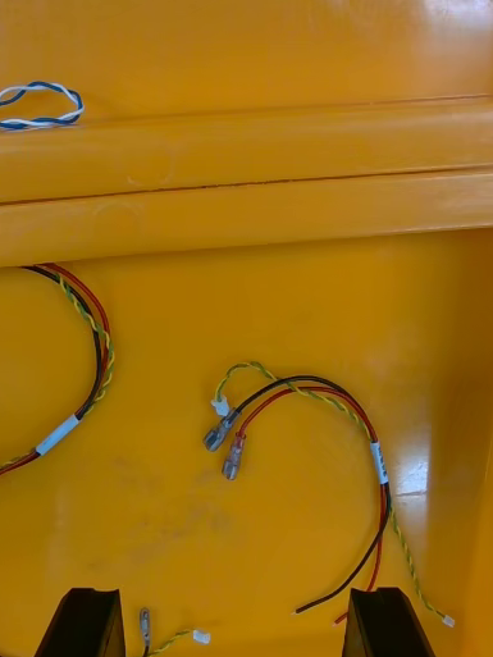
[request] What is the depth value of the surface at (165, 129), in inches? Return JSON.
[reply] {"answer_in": 5}
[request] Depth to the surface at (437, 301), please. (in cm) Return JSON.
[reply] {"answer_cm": 21}
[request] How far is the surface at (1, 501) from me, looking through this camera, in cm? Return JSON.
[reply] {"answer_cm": 22}
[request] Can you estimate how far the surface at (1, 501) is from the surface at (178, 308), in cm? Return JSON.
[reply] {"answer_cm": 12}
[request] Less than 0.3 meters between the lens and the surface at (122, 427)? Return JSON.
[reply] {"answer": true}
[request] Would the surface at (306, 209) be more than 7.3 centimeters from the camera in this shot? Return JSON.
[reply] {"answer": true}
